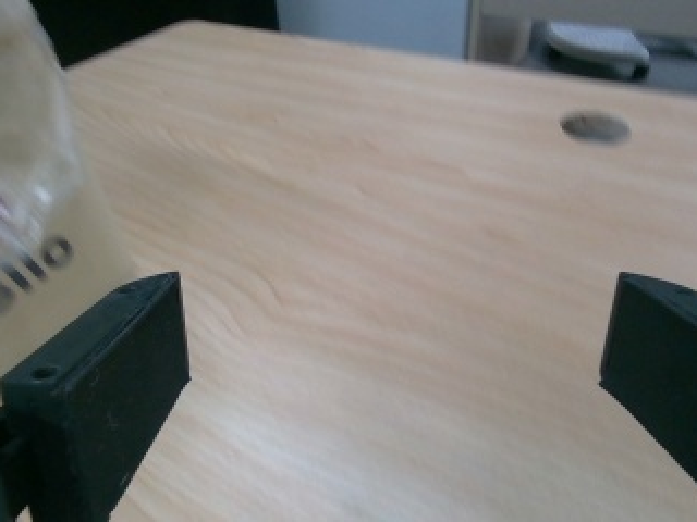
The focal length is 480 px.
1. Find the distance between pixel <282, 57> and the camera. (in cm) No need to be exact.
53 cm
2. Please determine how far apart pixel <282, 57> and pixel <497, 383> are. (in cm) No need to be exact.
45 cm
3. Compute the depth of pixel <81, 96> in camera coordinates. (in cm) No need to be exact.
49 cm
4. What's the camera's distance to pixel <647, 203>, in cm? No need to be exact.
30 cm
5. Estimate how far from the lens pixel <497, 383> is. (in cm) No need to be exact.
21 cm
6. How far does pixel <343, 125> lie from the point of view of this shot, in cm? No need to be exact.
40 cm
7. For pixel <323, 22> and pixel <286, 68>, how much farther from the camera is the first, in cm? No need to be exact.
117 cm
